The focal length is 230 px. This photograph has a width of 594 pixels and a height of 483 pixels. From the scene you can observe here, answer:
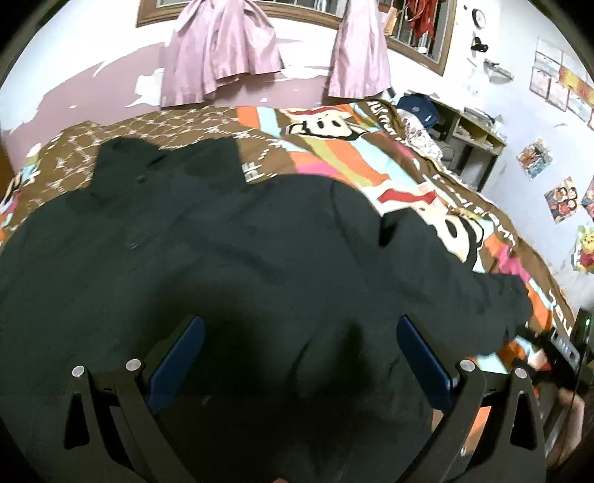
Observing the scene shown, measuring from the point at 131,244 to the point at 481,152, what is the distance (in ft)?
7.63

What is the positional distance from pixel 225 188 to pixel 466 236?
1.651 feet

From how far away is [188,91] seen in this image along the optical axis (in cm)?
64.1

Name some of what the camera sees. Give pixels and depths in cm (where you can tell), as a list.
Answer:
- colourful cartoon bedspread [334,149]: 64.1 cm
- large black garment [230,260]
- blue bag [418,108]: 91.1 cm

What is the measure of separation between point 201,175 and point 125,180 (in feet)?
0.36

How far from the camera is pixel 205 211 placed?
22.1 centimetres

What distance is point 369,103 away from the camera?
2.826 feet

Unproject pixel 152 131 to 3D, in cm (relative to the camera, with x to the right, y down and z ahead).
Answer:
(-45.8, -37.5, 53.4)

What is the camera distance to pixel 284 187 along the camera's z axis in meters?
0.24

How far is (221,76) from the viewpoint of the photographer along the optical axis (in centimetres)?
62.3

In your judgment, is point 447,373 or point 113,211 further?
point 113,211

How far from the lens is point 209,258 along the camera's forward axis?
0.562ft

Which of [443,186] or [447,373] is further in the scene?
[443,186]

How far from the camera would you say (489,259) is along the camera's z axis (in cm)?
40.4

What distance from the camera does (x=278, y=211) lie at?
0.22 m

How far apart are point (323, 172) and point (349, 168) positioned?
0.27m

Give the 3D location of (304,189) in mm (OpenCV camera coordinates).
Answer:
(7, -66, 241)

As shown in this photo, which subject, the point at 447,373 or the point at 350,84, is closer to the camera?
the point at 447,373
